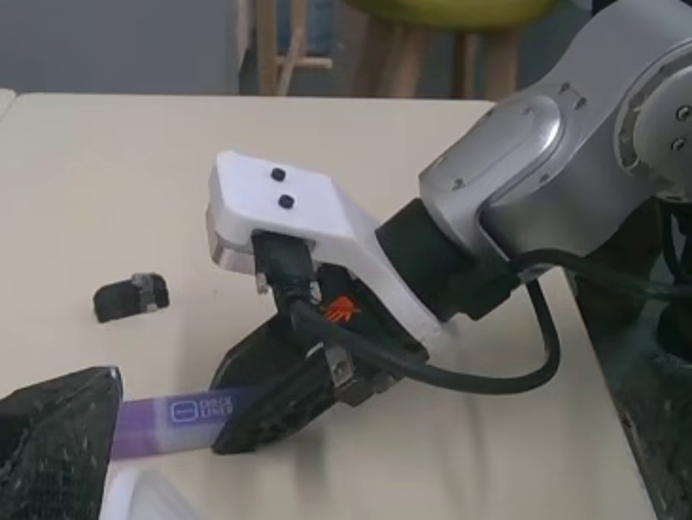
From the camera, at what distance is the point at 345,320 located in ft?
0.934

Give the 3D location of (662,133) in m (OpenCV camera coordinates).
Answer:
(0.107, -0.042, 0.260)

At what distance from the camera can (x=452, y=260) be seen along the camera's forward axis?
287mm

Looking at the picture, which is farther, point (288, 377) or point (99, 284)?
point (99, 284)

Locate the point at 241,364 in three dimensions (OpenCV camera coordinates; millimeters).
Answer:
(-46, 46, 323)

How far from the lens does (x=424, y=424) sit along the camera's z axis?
0.341 m

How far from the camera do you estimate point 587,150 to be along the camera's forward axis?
0.263 meters

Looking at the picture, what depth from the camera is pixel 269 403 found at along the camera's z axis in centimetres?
29.9

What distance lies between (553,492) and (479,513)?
0.035m

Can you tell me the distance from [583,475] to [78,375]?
0.278m

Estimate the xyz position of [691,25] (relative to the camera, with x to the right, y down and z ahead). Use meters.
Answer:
(0.113, -0.076, 0.254)

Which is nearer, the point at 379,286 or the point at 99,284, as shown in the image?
the point at 379,286

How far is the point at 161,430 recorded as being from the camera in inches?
12.40

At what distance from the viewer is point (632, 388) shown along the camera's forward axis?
0.102m

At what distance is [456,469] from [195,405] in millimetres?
117

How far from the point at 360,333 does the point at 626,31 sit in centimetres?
14.2

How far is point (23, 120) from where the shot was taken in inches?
22.33

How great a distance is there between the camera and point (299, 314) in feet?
0.846

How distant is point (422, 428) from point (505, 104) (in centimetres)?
14.6

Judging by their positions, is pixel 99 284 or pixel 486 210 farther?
pixel 99 284

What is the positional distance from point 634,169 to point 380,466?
15.8cm
